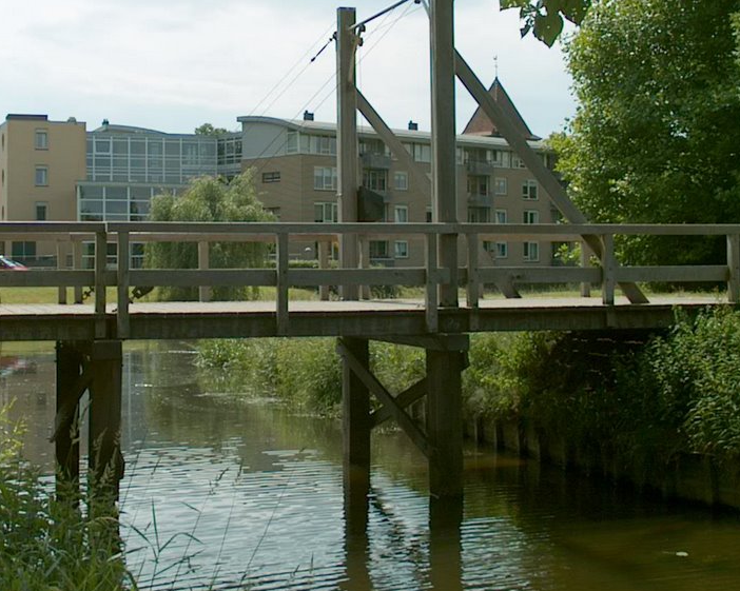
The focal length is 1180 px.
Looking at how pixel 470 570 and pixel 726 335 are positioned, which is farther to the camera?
pixel 726 335

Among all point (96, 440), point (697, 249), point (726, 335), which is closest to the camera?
point (96, 440)

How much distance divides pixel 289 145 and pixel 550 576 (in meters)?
61.1

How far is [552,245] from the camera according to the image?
73599 mm

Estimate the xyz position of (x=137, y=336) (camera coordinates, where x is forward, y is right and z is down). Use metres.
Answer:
(10.58, -2.09, 0.37)

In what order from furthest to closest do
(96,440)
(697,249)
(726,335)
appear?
(697,249), (726,335), (96,440)

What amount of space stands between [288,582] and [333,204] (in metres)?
60.5

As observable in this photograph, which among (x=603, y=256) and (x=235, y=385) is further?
(x=235, y=385)

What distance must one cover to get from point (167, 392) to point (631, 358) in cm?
1127

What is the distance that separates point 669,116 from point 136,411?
38.2 feet

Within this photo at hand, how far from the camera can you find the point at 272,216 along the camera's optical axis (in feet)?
194

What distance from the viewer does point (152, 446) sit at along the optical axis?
1601 cm

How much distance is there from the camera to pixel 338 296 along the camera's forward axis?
15205mm

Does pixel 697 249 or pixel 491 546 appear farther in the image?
pixel 697 249

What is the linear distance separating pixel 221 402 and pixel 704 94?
1062 centimetres

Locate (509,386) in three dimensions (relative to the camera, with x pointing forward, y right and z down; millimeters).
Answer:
(15965, 1865, 1209)

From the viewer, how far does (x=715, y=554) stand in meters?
10.6

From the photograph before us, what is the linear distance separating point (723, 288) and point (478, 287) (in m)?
11.4

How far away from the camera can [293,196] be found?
6883cm

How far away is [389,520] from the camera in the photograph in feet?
39.5

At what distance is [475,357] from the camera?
17082mm

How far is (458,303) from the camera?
40.3ft

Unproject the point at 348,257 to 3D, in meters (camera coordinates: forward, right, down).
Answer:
(13.94, -0.26, -0.45)
